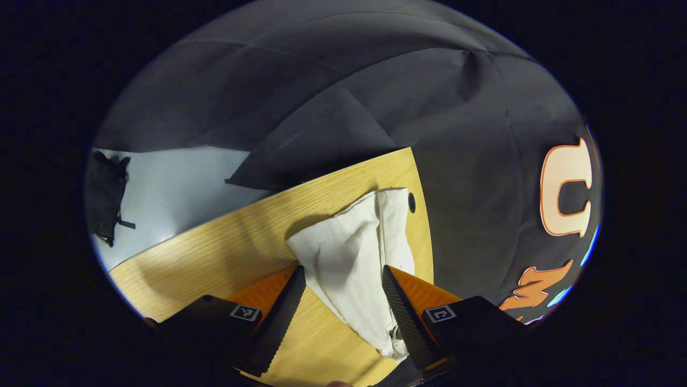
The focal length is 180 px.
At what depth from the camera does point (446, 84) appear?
8.45 inches

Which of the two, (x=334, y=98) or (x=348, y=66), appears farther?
(x=334, y=98)

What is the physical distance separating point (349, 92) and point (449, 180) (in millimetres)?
342

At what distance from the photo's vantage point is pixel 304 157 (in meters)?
0.460

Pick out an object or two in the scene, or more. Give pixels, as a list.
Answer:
- wooden table [225,252]
- pale floor [177,188]
- white trousers [349,258]

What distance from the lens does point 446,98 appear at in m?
0.244

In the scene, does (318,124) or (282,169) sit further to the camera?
(282,169)

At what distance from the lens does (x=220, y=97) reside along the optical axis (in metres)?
0.196

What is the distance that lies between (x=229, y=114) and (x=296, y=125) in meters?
0.158

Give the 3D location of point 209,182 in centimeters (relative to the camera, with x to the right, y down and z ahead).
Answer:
(-59.0, -7.2, 59.2)

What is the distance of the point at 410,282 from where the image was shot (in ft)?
0.338

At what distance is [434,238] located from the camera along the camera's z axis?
0.493m

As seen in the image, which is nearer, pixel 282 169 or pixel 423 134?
pixel 423 134

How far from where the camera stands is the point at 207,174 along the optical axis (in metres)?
0.575

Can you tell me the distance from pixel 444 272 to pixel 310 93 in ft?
2.498

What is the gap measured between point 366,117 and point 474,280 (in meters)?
0.716

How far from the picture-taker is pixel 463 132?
0.294 meters

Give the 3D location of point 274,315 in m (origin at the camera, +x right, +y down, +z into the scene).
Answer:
(-0.036, 0.071, 0.065)
